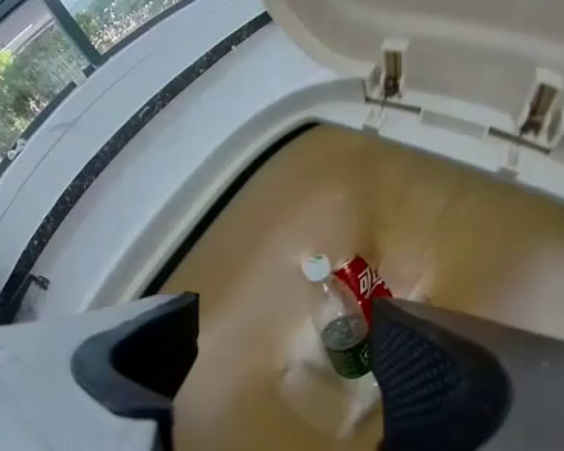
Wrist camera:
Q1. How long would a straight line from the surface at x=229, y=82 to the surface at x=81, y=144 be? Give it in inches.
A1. 34.5 inches.

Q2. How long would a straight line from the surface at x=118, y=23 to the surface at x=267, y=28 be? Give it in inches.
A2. 40.0 inches.

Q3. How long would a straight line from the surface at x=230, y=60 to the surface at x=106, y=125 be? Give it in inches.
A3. 32.7 inches.

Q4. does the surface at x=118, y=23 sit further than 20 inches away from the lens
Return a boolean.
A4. True

